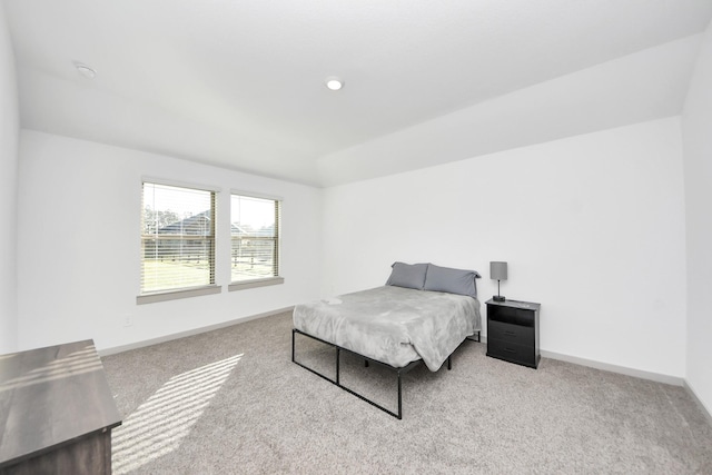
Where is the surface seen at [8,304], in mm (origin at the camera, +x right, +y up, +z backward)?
(-2896, -556, -2299)

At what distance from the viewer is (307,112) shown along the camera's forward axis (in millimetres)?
3064

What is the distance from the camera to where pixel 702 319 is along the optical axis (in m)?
2.15

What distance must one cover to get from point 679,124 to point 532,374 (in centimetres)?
272

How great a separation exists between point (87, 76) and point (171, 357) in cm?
287

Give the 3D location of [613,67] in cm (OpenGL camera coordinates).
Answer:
(217, 143, -233)

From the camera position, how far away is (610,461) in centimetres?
168

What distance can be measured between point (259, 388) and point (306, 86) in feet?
9.14

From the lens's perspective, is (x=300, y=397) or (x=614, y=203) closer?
(x=300, y=397)

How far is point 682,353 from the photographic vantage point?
250 cm

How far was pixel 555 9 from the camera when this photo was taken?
1.74m

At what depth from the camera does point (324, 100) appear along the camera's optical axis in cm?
281

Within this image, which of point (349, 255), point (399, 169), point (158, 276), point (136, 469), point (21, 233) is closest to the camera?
point (136, 469)

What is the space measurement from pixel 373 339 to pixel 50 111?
3780mm

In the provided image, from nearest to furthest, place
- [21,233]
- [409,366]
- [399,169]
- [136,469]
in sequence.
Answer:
[136,469] → [409,366] → [21,233] → [399,169]

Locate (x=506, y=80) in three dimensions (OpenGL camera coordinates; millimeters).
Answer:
(1368, 1423, -2504)

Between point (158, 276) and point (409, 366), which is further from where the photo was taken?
point (158, 276)

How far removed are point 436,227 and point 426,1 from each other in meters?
2.88

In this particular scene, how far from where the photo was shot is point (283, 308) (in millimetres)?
5125

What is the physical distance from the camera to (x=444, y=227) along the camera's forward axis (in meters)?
4.05

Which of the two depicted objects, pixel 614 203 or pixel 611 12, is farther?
pixel 614 203

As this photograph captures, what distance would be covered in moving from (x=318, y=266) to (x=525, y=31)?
482 centimetres

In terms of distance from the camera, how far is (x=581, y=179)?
2994 mm
